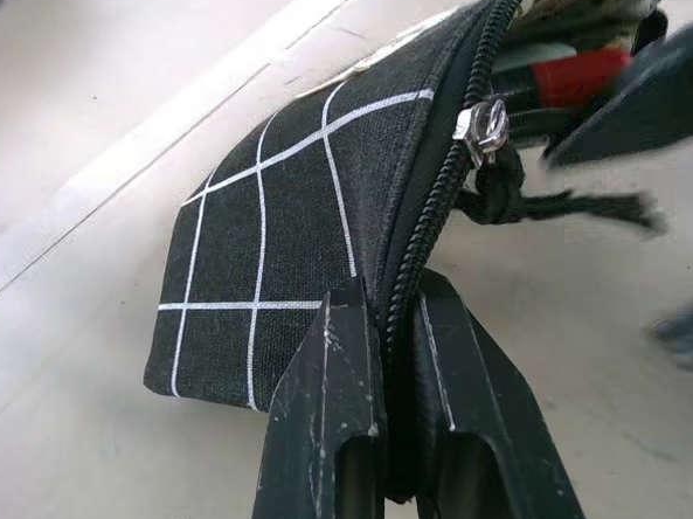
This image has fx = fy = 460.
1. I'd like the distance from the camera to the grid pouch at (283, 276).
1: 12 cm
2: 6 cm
1
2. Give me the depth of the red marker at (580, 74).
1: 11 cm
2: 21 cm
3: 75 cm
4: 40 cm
1
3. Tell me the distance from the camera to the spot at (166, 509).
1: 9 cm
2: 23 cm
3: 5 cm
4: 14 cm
4
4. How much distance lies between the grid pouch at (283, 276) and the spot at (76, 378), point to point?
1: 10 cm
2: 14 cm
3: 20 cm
1
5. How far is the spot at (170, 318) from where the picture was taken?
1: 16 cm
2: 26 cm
1
